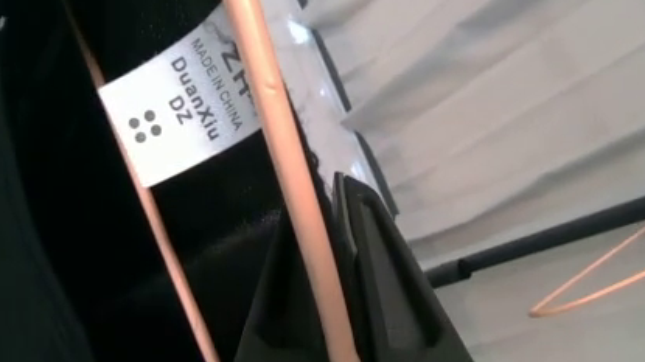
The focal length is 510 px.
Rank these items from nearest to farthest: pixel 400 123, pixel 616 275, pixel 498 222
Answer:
1. pixel 616 275
2. pixel 498 222
3. pixel 400 123

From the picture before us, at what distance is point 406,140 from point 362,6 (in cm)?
45.8

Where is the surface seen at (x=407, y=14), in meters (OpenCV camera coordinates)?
(0.254, -0.497, 1.559)

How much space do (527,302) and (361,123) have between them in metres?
0.720

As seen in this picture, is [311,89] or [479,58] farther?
[311,89]

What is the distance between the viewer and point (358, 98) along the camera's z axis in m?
1.690

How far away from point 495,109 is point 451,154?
183mm

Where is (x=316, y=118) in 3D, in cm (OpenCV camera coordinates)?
(-2.2, -19.7, 163.0)

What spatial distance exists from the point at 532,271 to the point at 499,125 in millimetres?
396

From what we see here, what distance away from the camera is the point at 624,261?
1.180 meters

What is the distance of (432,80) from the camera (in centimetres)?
150.1

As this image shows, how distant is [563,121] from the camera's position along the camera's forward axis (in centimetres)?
127.0

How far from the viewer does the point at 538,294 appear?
1.358 metres

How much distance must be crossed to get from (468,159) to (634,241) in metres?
0.472

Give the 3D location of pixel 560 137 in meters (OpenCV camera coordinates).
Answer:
(0.580, -0.105, 1.281)

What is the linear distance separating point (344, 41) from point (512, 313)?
39.29 inches

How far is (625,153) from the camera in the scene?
1.155 m

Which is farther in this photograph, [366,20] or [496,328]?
[366,20]

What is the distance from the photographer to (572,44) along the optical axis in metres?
1.225

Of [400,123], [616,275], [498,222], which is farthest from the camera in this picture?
[400,123]

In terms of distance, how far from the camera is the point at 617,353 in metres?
1.218

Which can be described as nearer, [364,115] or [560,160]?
[560,160]

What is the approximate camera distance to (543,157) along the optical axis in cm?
131.8
